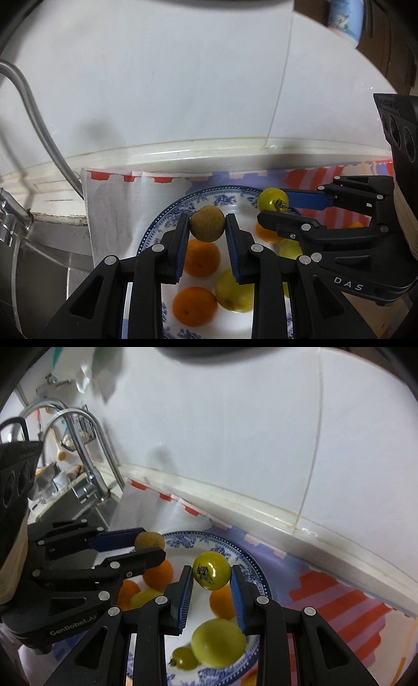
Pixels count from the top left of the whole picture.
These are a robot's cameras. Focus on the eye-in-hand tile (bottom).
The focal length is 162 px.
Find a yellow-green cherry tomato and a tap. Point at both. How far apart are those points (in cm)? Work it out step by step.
Yellow-green cherry tomato: at (212, 574), depth ≈ 10.7 cm
Tap: at (83, 451), depth ≈ 29.3 cm
Offset across the image ≈ 41.4 cm
Depth offset = 29.3 − 10.7 = 18.6 cm
Straight-line distance = √(offset across the image² + depth offset²) = √(41.4² + 18.6²) = 45.4 cm
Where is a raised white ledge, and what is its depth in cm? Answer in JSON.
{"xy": [261, 508], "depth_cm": 19.7}
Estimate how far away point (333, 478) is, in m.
0.11
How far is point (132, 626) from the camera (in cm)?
6.0
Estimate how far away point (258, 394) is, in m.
0.10
